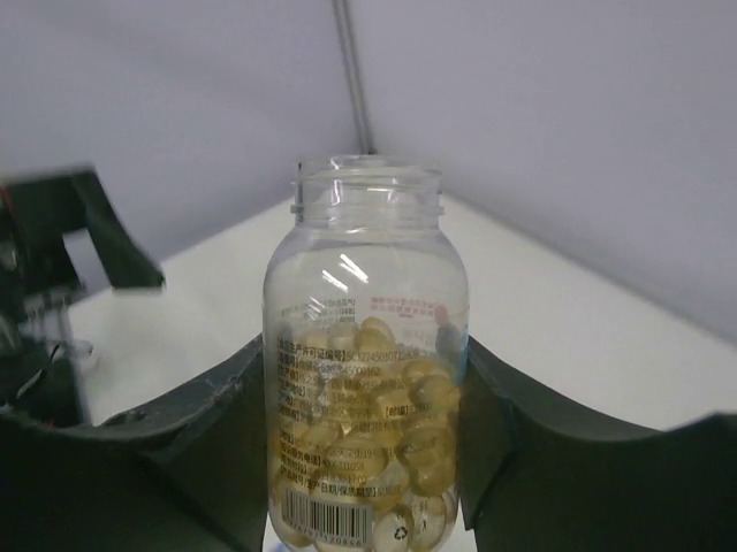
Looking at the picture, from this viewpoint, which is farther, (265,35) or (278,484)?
(265,35)

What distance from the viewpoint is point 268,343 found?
107mm

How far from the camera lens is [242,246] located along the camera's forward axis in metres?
0.881

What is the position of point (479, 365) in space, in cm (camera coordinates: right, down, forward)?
(2.5, 2.0, 10.4)

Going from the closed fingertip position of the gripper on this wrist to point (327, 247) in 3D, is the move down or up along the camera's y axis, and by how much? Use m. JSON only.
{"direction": "up", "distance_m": 0.025}

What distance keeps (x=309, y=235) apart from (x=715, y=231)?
0.592 metres

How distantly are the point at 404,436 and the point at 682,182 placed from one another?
577 millimetres

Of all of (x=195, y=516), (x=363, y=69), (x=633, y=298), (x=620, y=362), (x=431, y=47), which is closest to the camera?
(x=195, y=516)

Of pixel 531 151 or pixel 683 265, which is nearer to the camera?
pixel 683 265

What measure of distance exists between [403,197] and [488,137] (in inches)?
28.06

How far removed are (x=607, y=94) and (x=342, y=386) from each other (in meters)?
0.596

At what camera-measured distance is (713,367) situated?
0.530 meters

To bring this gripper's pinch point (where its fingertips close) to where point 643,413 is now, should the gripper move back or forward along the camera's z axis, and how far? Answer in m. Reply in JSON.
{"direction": "forward", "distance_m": 0.353}

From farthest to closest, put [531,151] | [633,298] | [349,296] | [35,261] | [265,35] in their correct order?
[265,35]
[531,151]
[633,298]
[35,261]
[349,296]

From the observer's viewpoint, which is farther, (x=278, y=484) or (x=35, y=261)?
(x=35, y=261)

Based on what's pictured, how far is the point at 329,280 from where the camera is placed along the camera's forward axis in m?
0.097

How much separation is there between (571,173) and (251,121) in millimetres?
616

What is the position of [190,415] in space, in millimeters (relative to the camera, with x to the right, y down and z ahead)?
(-30, 23, 73)

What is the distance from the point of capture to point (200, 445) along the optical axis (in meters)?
0.070

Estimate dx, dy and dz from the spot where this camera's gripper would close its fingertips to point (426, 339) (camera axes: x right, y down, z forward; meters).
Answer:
(0.014, -0.004, -0.051)

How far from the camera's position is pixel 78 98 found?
73.0cm

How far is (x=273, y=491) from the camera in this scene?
105 mm

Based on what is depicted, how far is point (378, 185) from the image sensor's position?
9.9 centimetres

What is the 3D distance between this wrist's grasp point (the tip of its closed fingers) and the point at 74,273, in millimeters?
320

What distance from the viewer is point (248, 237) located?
2.963 ft

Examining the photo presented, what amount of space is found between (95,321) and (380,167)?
2.791 feet

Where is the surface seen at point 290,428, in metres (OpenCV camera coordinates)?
(-0.017, 0.033, 0.098)
